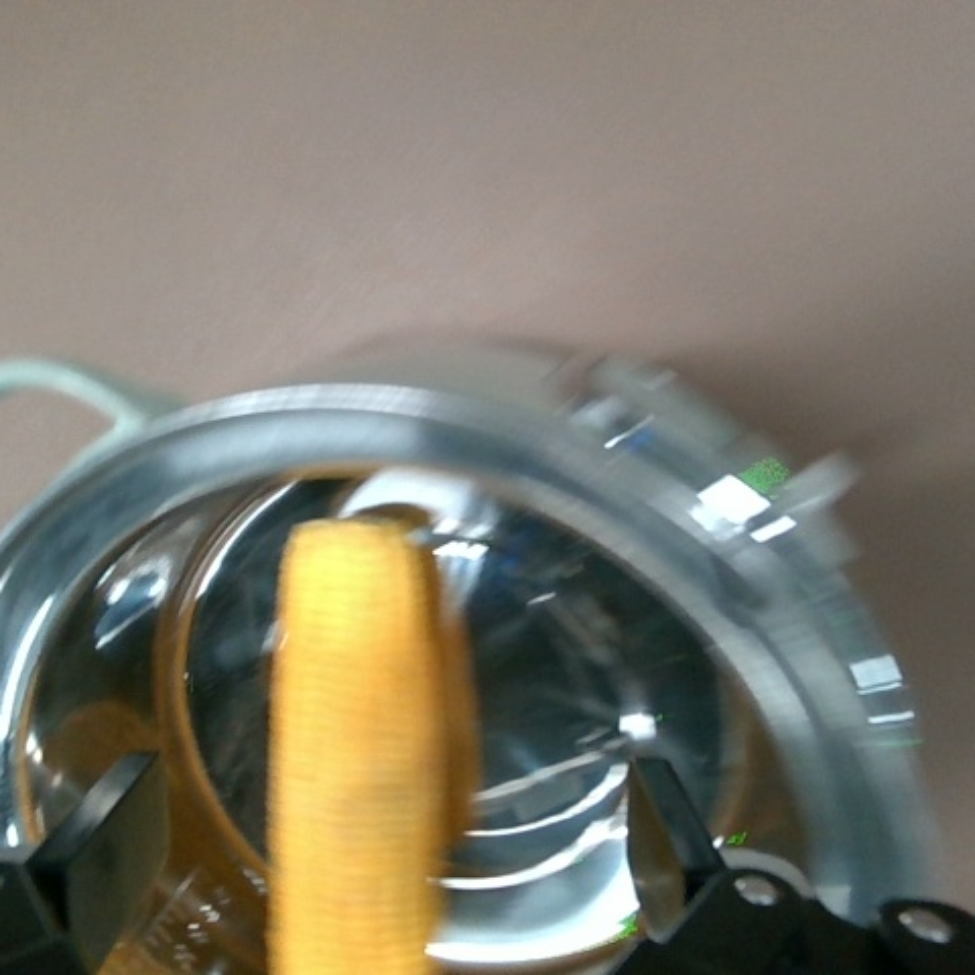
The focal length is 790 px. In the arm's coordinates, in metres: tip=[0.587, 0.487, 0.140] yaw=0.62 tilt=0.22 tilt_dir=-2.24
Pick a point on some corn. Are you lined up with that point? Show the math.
Corn: at (360, 754)
Where the gripper would land: (414, 756)
Offset right in the picture ≈ -0.011 m
Offset up in the picture ≈ 0.002 m
Picture right, in the arm's axes = (cos(yaw), sin(yaw)) = (cos(0.62), sin(0.62)) = (0.814, 0.581)
Picture up, in the arm's axes = (-sin(yaw), cos(yaw)) = (-0.581, 0.814)
Move = offset right × picture right + offset up × picture up = -0.011 × (0.814, 0.581) + 0.002 × (-0.581, 0.814) = (-0.010, -0.005) m
Goal = tip + move = (0.587, 0.487) + (-0.010, -0.005) = (0.577, 0.482) m
Distance to move = √((-0.010)² + (-0.005)²) = 0.011 m
Lined up (within 0.02 m)? 0.011 < 0.02, so yes
